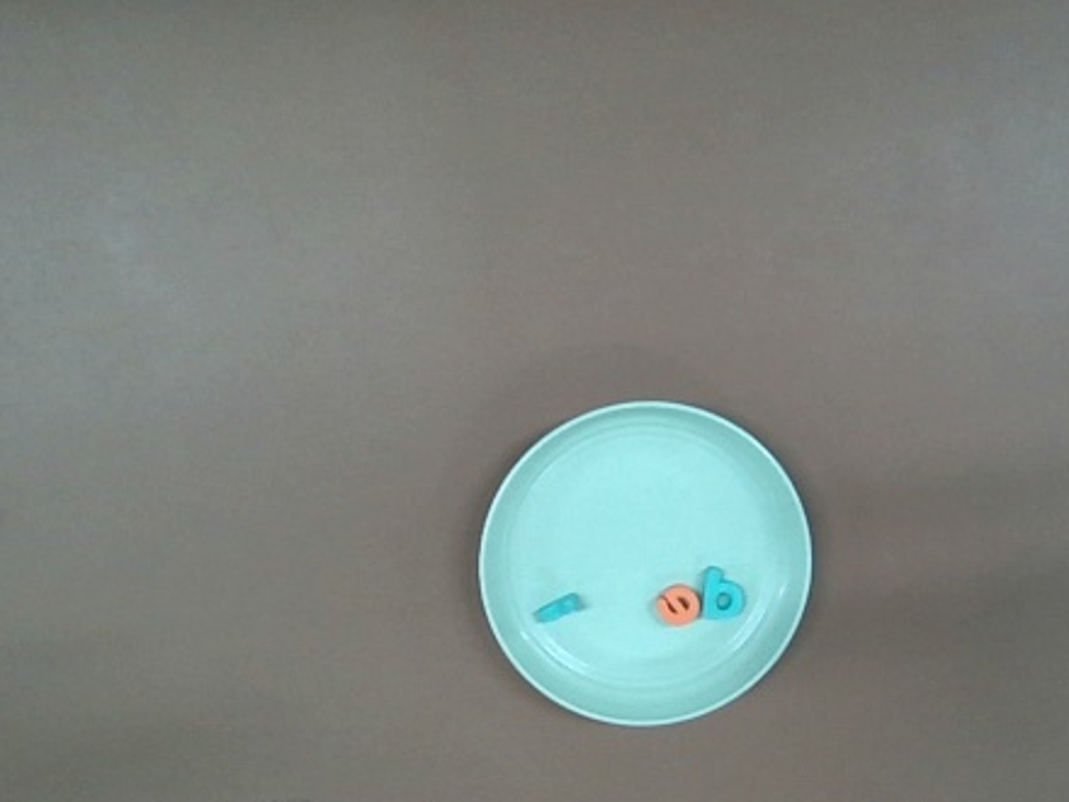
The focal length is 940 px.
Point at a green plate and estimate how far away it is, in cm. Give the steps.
Location: (611, 514)
Edges: (479, 563), (812, 563)
Size in pixels = 812 - 479 = 333 px
Physical size ≈ 20.0 cm
Distance = focal length · physical size / size in pixels = 940 · 20.0 / 333 = 56.5 cm
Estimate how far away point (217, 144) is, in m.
0.527
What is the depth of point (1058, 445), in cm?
59.8
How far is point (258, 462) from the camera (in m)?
0.557
